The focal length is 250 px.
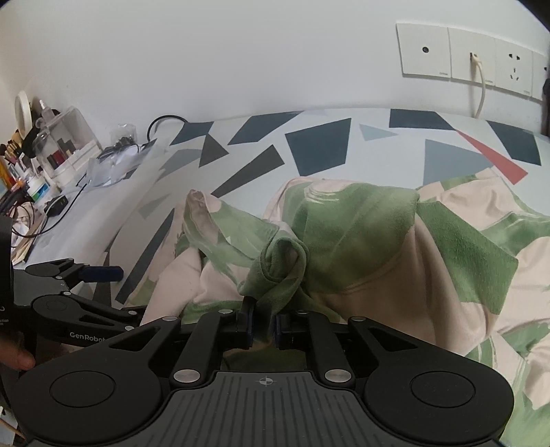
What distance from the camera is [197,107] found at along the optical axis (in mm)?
516

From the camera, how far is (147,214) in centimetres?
36.3

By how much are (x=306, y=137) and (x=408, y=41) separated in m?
0.239

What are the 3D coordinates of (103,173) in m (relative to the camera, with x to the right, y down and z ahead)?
(-0.406, -0.167, 0.550)

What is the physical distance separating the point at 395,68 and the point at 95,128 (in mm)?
853

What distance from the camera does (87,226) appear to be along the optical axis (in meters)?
0.414

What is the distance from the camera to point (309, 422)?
4.1 centimetres

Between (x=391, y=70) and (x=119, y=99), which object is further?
(x=119, y=99)

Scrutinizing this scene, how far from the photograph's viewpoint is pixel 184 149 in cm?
47.5

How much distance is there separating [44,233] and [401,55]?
0.857 m

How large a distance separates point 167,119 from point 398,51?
1.728 feet

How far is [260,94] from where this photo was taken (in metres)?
0.441

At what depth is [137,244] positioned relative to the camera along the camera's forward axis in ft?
1.046

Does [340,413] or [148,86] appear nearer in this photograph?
[340,413]

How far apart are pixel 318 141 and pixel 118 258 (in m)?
0.324

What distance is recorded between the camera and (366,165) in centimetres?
28.7

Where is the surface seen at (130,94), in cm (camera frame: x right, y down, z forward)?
(-34.3, -37.5, 52.5)

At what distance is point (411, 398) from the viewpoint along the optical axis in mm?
43

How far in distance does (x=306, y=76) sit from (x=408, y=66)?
179 millimetres

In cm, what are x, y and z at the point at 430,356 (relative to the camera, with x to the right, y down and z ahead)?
(4.8, 3.3, 5.6)

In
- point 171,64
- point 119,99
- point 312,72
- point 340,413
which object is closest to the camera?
point 340,413

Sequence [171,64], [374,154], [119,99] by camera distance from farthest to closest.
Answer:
[119,99]
[171,64]
[374,154]
